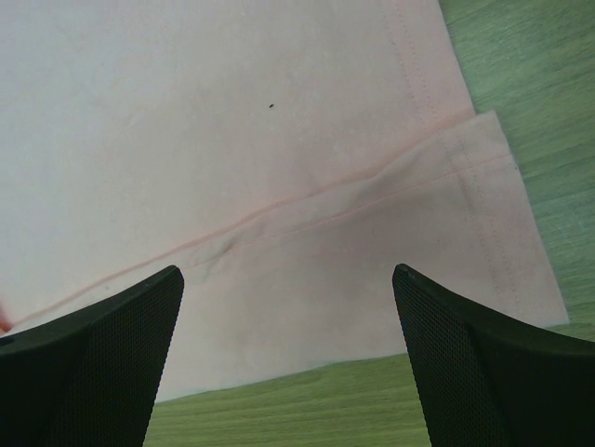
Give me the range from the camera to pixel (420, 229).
Approx. 0.192m.
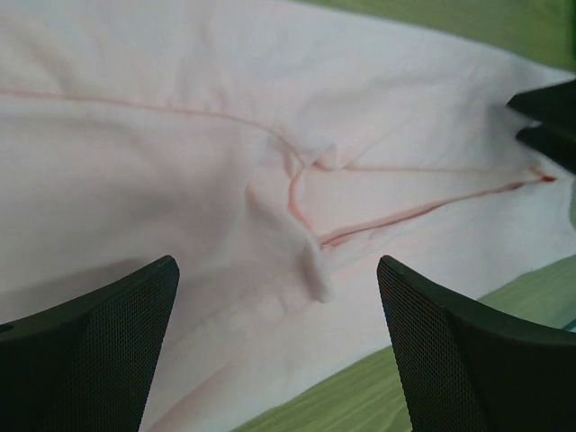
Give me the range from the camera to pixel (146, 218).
Approx. 0.173m.
